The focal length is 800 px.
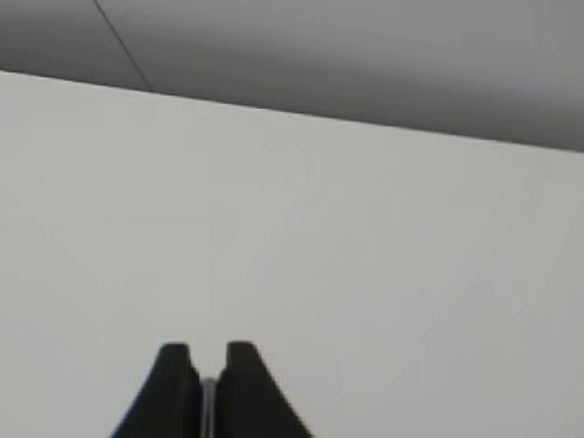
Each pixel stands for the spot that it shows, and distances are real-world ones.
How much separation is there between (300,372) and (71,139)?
9.23 inches

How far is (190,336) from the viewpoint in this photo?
35.2cm

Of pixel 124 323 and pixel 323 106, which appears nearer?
pixel 124 323

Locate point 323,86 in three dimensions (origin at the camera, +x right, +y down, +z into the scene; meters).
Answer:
(0.019, -0.080, 0.493)

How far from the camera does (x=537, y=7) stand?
366 mm

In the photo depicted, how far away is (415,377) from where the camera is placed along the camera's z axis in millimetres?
302

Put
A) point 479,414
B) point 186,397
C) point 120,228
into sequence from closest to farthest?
1. point 186,397
2. point 479,414
3. point 120,228

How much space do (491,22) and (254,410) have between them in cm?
32.5

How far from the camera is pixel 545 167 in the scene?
0.339 meters

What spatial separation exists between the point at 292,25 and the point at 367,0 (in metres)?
0.058

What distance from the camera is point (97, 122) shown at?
0.478 m

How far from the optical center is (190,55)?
0.534 meters

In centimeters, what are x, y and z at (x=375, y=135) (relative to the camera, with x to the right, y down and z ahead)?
(3.9, -3.9, 38.6)

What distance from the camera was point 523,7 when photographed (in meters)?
0.369

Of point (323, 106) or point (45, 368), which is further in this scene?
point (323, 106)

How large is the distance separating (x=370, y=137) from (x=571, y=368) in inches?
5.81

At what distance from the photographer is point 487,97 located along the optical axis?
1.414 feet

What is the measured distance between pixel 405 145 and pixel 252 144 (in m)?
0.082

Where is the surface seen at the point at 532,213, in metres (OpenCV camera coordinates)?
(0.092, -0.002, 0.325)

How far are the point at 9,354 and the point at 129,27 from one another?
251mm

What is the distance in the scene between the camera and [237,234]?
1.244 ft

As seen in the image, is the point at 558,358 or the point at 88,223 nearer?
the point at 558,358

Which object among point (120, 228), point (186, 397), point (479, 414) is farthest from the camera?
point (120, 228)
